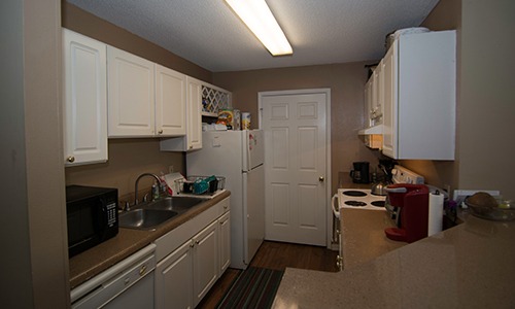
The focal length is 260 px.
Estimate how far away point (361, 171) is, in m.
3.152
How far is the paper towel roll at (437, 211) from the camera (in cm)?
128.9
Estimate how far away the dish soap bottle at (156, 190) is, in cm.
249.2
